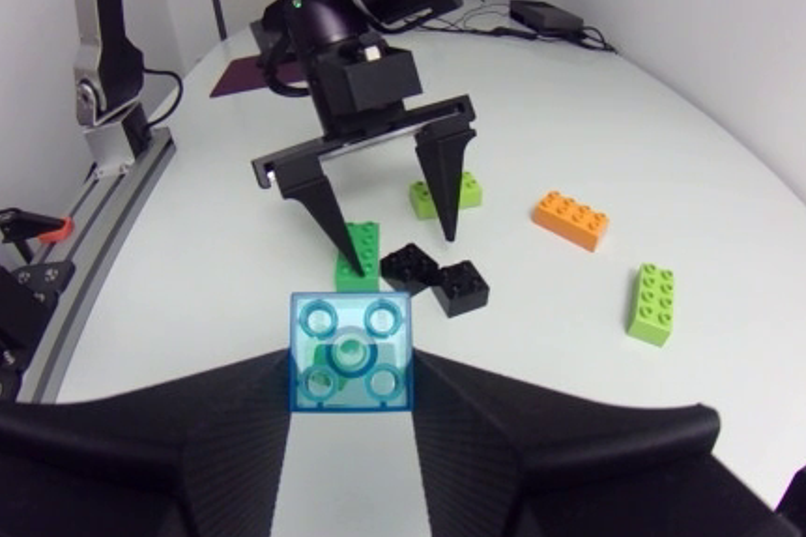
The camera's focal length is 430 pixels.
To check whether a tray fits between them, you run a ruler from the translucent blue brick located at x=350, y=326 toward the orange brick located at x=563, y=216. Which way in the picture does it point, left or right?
right
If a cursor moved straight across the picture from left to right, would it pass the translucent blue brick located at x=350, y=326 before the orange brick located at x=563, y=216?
yes
